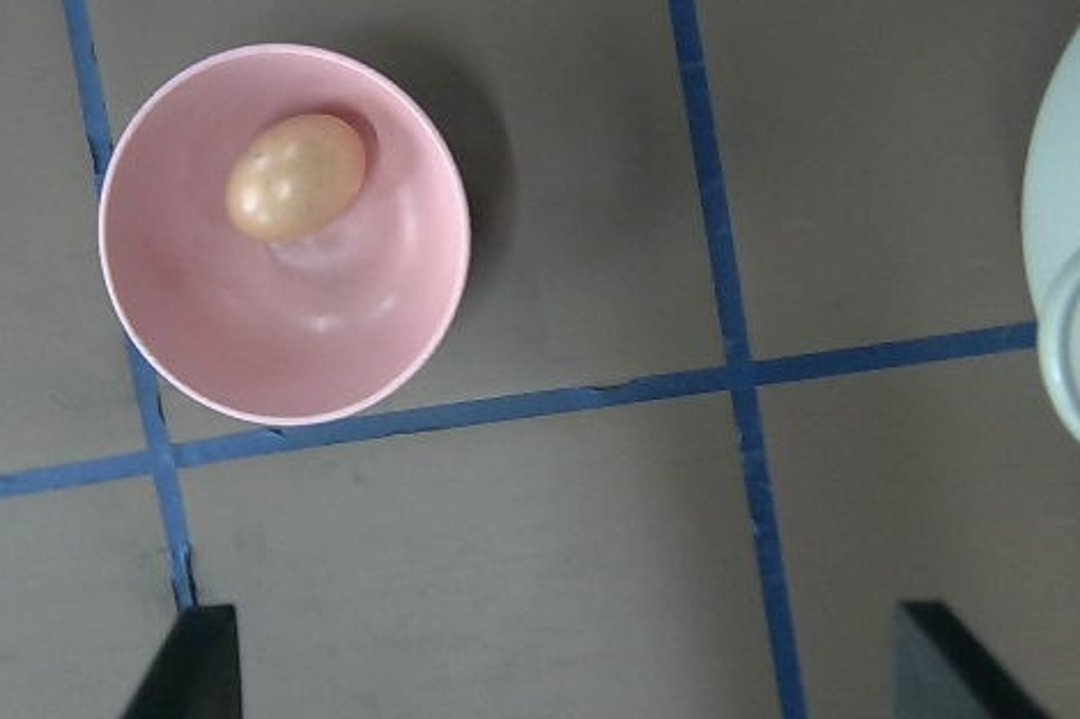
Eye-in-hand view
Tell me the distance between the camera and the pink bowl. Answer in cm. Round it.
approx. 42 cm
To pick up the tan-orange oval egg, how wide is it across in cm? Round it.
approx. 6 cm
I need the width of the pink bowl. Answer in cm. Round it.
approx. 13 cm
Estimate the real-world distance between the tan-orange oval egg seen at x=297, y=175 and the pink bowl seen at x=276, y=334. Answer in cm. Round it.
approx. 7 cm
